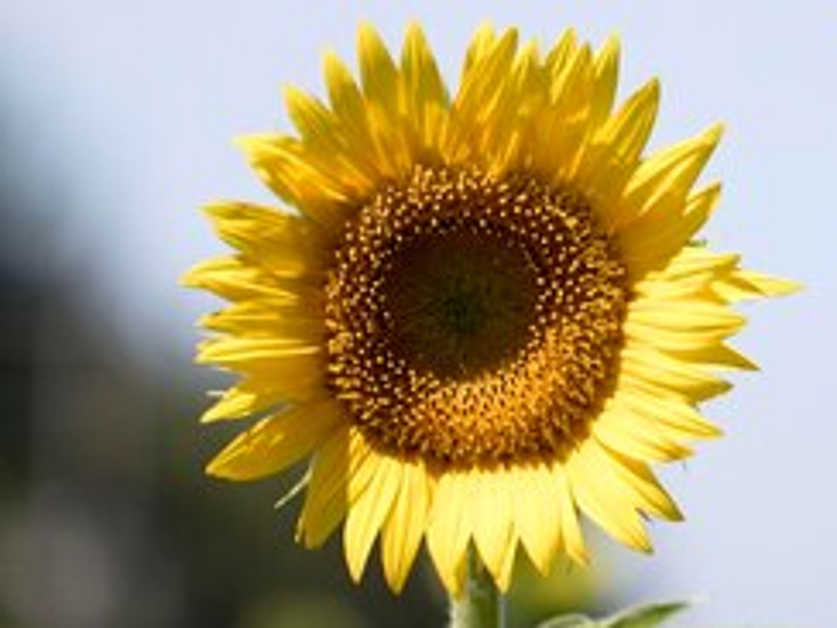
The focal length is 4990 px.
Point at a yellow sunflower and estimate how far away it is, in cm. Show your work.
Location: (475, 310)
Endpoints: (358, 571), (584, 49)
Size in pixels = √((584 - 358)² + (571 - 49)²) = 569 px
True size ≈ 18.3 cm
Distance = focal length · true size / size in pixels = 4990 · 18.3 / 569 = 160.5 cm
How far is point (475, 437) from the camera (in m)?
1.60
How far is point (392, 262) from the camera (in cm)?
162.4
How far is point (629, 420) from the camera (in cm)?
159.6
